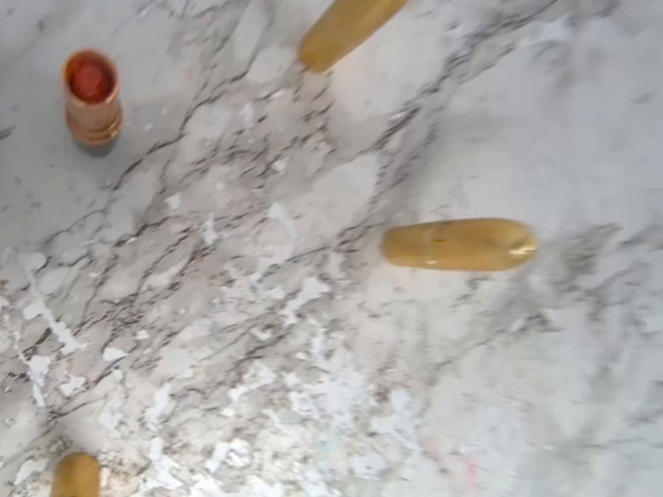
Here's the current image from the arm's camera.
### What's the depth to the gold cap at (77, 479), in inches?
Around 6.6 in.

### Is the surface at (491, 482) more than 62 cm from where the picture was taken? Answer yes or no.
No

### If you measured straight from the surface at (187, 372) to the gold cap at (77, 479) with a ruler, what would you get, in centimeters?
About 5.7 cm.

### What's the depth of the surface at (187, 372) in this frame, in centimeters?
Its depth is about 20.0 cm.

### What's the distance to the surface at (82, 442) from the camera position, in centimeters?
Looks like 18.1 cm.

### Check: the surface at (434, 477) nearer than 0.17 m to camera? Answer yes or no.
No

